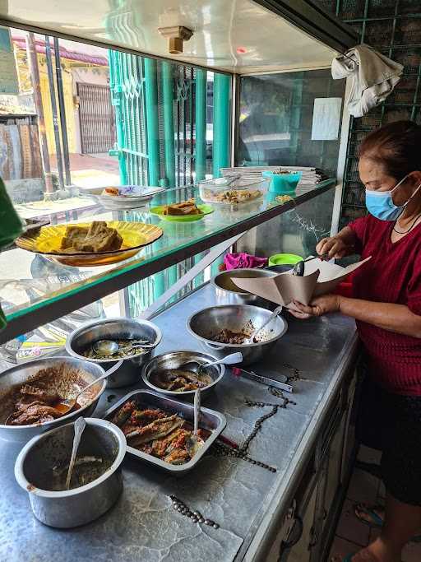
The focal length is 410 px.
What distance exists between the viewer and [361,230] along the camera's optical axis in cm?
196

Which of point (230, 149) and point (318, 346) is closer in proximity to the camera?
point (318, 346)

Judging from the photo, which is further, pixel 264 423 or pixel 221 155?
pixel 221 155

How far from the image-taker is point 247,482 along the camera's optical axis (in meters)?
1.07

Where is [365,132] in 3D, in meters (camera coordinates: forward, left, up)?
(2.60, -0.97, 0.93)

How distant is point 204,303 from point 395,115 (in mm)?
1679

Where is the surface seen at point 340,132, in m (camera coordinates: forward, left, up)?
(2.60, -0.82, 0.93)

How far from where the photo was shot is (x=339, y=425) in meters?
1.69

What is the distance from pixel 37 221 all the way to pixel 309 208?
6.94ft

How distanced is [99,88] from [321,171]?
1.72m

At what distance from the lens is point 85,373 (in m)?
1.28

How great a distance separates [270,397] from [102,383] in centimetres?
57

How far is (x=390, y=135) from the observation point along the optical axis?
1422 millimetres

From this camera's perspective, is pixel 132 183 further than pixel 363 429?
Yes

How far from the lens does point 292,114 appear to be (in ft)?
8.80

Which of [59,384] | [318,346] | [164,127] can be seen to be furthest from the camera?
[164,127]

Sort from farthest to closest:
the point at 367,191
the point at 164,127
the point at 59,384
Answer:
the point at 164,127, the point at 367,191, the point at 59,384

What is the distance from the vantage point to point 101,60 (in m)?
2.66

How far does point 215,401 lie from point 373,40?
7.82 ft

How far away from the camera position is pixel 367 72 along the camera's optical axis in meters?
2.07

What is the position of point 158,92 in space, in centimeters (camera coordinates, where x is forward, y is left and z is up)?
(279, 35, 127)

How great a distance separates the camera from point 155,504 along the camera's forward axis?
99cm

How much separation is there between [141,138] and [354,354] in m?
2.12
